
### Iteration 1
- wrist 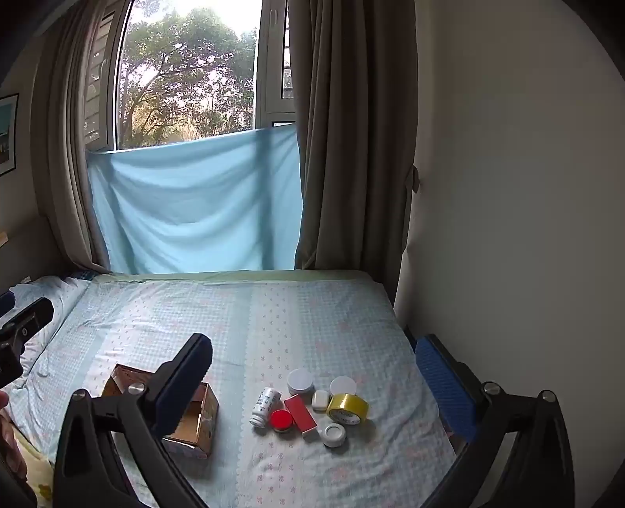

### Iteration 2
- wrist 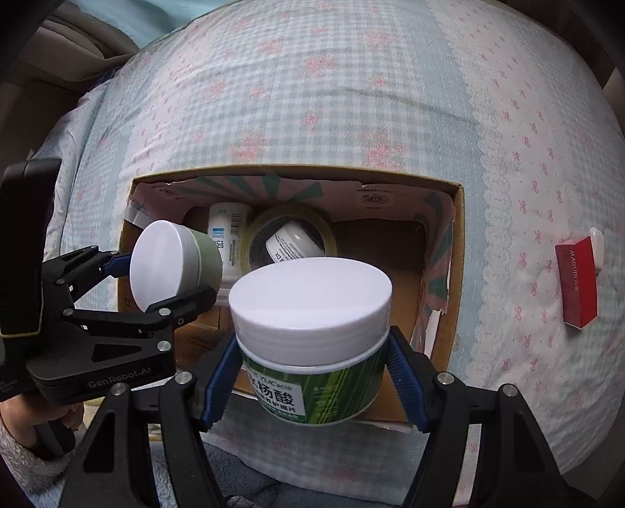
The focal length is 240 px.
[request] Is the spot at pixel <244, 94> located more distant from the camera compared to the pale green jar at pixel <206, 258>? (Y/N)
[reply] Y
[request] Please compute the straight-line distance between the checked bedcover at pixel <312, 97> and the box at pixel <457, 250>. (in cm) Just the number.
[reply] 25.2
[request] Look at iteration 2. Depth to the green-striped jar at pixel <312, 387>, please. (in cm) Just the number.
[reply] 8.1
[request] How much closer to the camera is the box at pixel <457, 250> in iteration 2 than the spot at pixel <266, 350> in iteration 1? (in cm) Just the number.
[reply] 56.7
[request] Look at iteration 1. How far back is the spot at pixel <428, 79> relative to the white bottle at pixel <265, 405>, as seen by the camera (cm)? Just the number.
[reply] 20.7
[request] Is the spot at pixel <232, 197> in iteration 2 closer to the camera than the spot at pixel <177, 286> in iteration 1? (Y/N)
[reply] Y
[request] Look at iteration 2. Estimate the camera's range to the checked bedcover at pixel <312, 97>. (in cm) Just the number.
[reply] 26.0
